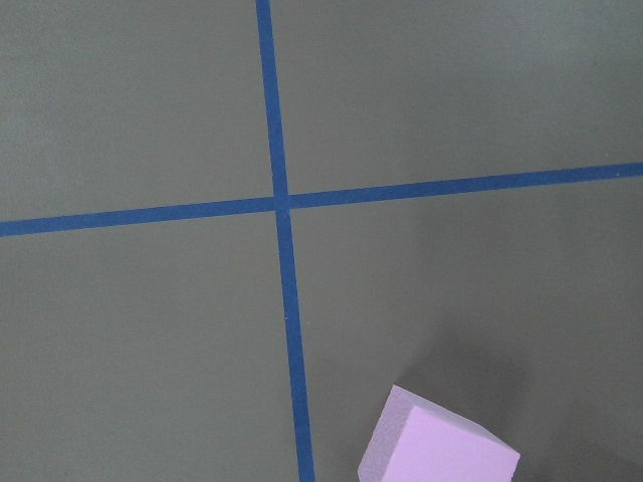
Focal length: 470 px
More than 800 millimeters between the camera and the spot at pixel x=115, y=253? No.
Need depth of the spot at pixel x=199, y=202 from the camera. ~322 millimeters.
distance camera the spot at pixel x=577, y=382 ~313 millimeters.
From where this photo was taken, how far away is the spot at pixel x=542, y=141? ~331 millimeters.
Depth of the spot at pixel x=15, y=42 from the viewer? ~332 millimeters.
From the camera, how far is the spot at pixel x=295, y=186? ~324 millimeters.
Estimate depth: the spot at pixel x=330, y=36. ~337 millimeters.
